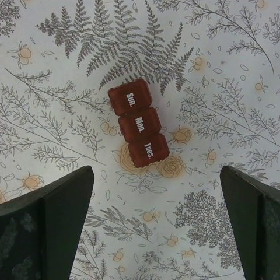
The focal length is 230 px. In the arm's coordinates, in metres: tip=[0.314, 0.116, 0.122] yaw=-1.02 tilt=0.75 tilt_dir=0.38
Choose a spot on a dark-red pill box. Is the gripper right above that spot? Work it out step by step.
Dark-red pill box: at (139, 123)
Spot straight below the gripper: (143, 150)
Gap right in the image: about -0.004 m
Gap up in the image: about 0.027 m
Image right, in the arm's axes = (cos(yaw), sin(yaw)) = (cos(-1.02), sin(-1.02)) = (0.523, -0.852)
Image up, in the arm's axes = (-sin(yaw), cos(yaw)) = (0.852, 0.523)
Move = gap right * image right + gap up * image up = -0.004 * (0.523, -0.852) + 0.027 * (0.852, 0.523) = (0.021, 0.018) m
Goal = tip + move = (0.314, 0.116) + (0.021, 0.018) = (0.335, 0.134) m
Distance to move = sqrt(0.021^2 + 0.018^2) = 0.028 m
Lined up (within 0.02 m)? 0.028 >= 0.02, so no
